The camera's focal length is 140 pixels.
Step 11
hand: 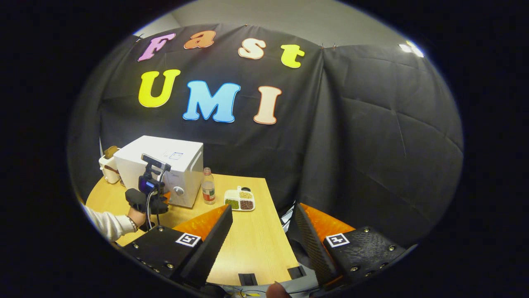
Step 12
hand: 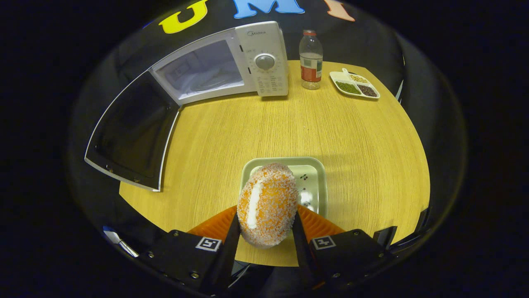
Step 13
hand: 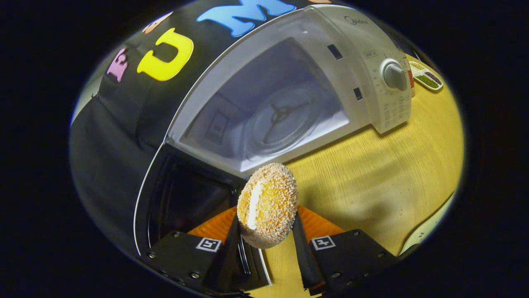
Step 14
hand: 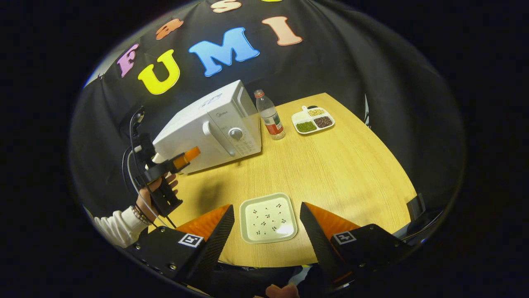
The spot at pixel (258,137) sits 19.3 inches from the camera.
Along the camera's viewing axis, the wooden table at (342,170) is 12.8 inches out.
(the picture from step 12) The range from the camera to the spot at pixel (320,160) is 9.3 inches.
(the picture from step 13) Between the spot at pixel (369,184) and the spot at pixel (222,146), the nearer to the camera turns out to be the spot at pixel (369,184).
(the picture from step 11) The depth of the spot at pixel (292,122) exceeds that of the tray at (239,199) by 11.4 inches.
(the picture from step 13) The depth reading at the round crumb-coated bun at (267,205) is 4.2 inches.
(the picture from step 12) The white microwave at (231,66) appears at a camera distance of 16.1 inches.
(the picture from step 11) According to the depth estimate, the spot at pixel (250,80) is 29.5 inches from the camera.
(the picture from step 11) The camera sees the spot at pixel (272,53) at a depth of 28.1 inches.
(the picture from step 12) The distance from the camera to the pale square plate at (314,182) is 8.7 inches.
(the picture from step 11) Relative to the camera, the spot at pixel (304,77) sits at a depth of 32.4 inches.
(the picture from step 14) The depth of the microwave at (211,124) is 14.5 inches.
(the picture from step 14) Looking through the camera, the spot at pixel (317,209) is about 4.8 inches away.
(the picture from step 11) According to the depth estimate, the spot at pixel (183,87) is 24.8 inches from the camera.
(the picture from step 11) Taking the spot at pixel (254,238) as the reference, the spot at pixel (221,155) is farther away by 16.9 inches.
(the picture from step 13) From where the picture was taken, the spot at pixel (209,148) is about 10.8 inches away.
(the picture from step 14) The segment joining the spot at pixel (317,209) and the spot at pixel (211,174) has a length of 18.8 inches.
